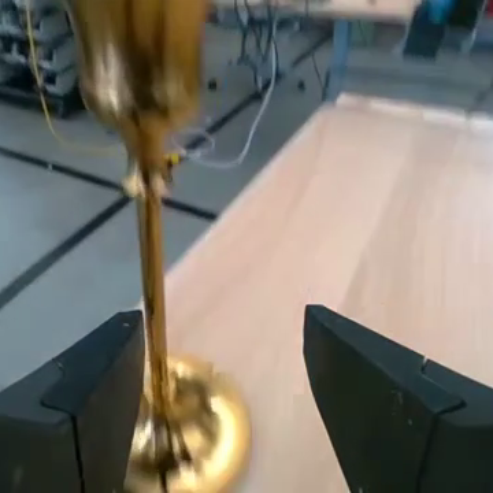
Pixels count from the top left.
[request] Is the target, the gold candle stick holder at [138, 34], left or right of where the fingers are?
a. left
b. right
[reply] a
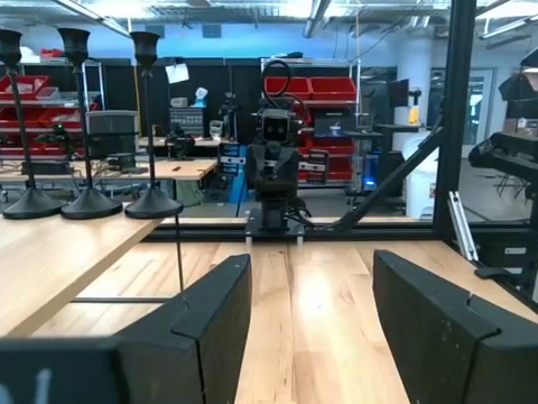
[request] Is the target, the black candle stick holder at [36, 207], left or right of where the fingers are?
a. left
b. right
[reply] a
